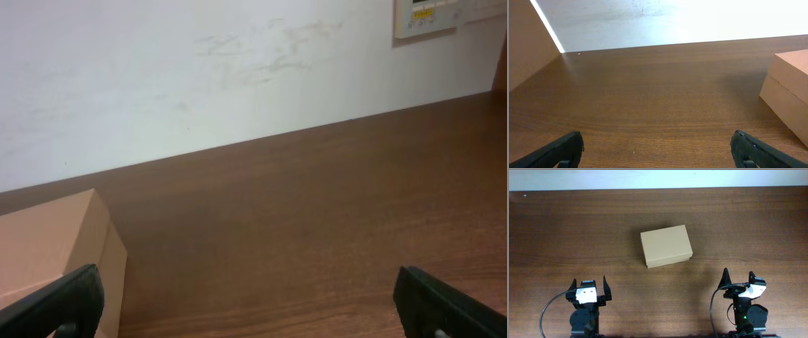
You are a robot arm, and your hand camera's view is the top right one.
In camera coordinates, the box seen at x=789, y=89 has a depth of 0.24 meters.
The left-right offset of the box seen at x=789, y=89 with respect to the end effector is 0.21 meters right.
